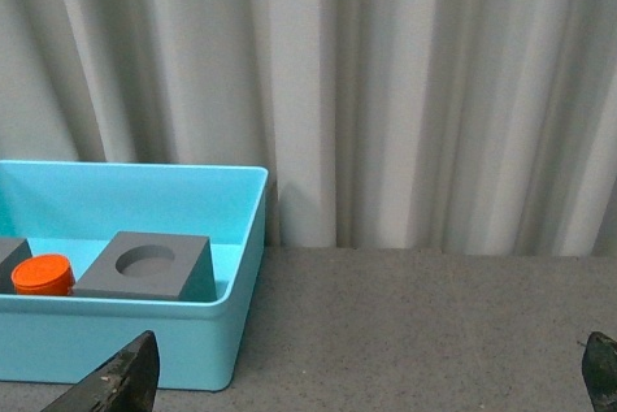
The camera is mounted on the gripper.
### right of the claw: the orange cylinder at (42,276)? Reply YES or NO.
NO.

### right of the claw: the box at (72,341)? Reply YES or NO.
NO.

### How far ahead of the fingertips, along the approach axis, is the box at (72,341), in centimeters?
Approximately 22.6 centimeters.

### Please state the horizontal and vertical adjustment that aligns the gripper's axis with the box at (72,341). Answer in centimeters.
Left 20.0 centimeters, down 20.6 centimeters.

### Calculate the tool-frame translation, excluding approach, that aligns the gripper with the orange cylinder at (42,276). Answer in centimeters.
Left 23.8 centimeters, down 17.8 centimeters.

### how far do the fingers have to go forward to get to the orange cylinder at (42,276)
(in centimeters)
Approximately 27.3 centimeters.

